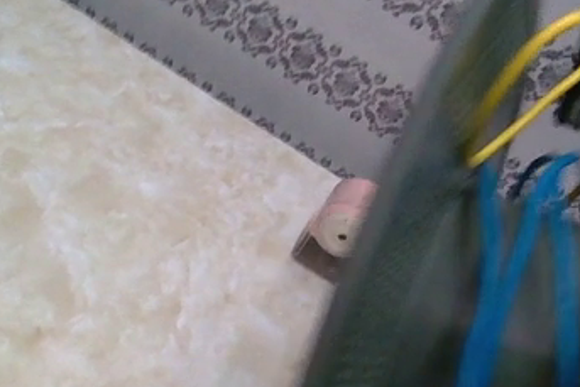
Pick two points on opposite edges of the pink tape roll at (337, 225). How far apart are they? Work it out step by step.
Real size ≈ 7.2 cm
Opposite edges: (325, 250), (353, 180)
Size in the image = √((353 − 325)² + (250 − 180)²) = 75 px
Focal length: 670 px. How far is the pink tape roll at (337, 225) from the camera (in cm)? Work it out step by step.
Depth = focal length × real size / size in the image = 670 × 7.2 / 75 = 64.3 cm
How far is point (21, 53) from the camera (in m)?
0.696
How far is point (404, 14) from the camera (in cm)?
70.5
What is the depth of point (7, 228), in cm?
54.7
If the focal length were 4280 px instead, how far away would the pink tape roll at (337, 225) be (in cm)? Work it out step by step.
Depth = focal length × real size / size in the image = 4280 × 7.2 / 75 = 410.9 cm
